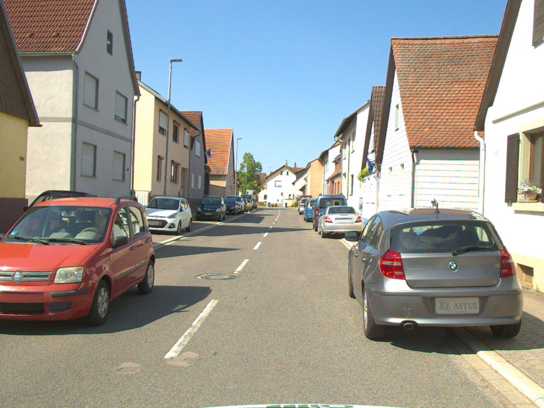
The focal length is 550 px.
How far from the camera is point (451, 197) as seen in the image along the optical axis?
18.6m

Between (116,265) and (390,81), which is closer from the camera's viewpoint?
(116,265)

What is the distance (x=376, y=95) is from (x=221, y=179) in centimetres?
4758

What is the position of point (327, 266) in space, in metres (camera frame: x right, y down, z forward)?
(1.34, 1.44, 13.34)

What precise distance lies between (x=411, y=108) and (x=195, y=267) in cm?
1123

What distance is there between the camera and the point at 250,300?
28.4ft

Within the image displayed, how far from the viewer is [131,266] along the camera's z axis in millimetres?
7893

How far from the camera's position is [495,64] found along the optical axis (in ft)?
37.5

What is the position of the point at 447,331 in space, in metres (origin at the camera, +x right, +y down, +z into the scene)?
(2.05, 1.41, 6.36)

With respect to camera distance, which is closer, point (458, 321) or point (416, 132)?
point (458, 321)

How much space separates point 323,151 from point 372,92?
35.6 metres

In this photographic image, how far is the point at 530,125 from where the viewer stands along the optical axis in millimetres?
10136

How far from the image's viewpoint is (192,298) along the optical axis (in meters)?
8.83

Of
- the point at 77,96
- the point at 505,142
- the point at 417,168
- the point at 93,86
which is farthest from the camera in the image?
the point at 93,86

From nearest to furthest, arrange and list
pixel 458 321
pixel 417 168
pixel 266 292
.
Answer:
pixel 458 321, pixel 266 292, pixel 417 168

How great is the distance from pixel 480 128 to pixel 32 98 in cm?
1334

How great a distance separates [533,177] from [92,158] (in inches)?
726

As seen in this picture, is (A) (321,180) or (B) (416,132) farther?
(A) (321,180)

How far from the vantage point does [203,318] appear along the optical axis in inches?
292

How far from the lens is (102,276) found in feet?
22.8

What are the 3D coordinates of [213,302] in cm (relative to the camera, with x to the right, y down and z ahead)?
(-90, 144, 840)

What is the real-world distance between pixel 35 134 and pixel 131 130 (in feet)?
25.7

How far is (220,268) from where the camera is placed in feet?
41.5
